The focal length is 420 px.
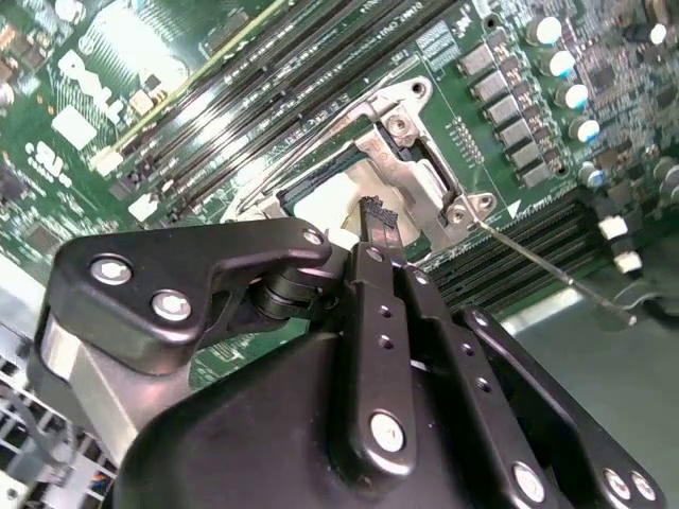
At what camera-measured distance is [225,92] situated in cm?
15.2

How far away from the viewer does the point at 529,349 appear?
19.6 centimetres

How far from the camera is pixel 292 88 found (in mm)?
152

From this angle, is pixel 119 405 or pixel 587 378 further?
pixel 587 378

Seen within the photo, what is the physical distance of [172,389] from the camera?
0.235 feet

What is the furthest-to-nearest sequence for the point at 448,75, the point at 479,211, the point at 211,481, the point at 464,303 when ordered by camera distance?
1. the point at 464,303
2. the point at 479,211
3. the point at 448,75
4. the point at 211,481

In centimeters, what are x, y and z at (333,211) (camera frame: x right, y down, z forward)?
(-0.2, -1.6, 17.1)

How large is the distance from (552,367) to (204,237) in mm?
161

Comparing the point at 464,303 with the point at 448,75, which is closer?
the point at 448,75

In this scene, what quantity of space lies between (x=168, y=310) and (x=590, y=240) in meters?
0.180

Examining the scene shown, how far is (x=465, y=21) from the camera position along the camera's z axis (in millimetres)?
144

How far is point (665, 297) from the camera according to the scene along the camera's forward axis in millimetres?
170

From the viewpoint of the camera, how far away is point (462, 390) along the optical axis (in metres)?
0.083

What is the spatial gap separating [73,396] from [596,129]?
0.180m

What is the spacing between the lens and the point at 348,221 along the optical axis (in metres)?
0.165

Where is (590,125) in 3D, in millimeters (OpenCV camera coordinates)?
(93, -46, 154)

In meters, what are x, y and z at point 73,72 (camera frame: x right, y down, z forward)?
(-0.096, -0.065, 0.151)

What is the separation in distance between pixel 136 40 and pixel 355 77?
7.8 centimetres

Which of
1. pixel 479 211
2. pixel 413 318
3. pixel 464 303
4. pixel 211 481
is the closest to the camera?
pixel 211 481

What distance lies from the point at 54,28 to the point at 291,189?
9.9 cm

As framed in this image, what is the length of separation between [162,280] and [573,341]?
17.8 cm

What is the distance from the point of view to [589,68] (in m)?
0.152

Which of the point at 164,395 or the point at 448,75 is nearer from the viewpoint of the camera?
the point at 164,395
